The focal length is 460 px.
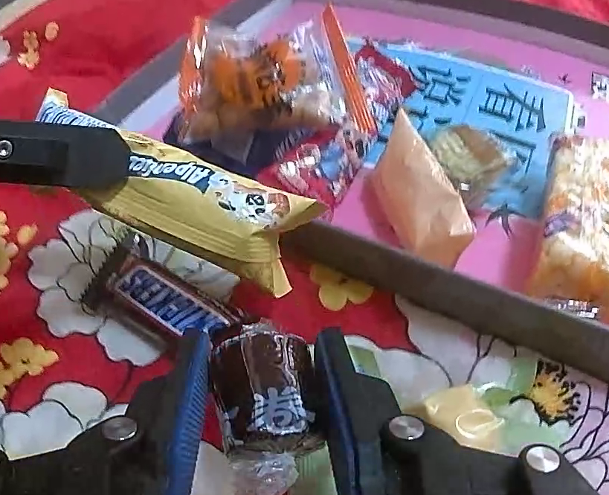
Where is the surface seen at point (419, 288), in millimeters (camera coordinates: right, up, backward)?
(42, -15, -164)

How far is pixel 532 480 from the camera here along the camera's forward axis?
2.53 inches

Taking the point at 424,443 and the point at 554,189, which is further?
the point at 554,189

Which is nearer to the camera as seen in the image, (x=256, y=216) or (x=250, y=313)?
(x=256, y=216)

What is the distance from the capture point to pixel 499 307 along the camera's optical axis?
0.475 feet

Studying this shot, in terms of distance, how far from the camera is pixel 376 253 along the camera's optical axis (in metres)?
0.160

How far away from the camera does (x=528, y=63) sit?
0.256 metres

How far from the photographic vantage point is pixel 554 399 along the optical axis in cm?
14.1

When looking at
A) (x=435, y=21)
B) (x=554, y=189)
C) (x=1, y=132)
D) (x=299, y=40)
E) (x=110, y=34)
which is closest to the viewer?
(x=1, y=132)

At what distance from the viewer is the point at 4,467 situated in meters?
0.061

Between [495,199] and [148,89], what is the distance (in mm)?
212

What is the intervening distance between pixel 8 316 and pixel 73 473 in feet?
0.535

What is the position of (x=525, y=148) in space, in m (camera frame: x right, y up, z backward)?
(0.115, 0.049, -0.213)

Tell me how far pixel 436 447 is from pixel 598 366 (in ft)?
0.337

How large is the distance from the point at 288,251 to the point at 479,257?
0.080 meters

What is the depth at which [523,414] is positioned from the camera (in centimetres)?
14.1

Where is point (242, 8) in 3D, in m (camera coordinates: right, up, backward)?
(-0.044, 0.179, -0.307)

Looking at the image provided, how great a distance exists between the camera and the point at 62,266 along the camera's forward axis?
8.10 inches

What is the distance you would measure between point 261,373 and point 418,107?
18.8 centimetres

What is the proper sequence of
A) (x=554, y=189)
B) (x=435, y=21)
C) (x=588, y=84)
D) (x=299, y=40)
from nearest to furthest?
(x=554, y=189)
(x=299, y=40)
(x=588, y=84)
(x=435, y=21)

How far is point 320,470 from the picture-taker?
13.9cm

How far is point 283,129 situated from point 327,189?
0.114 ft

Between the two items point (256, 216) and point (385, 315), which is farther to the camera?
point (385, 315)
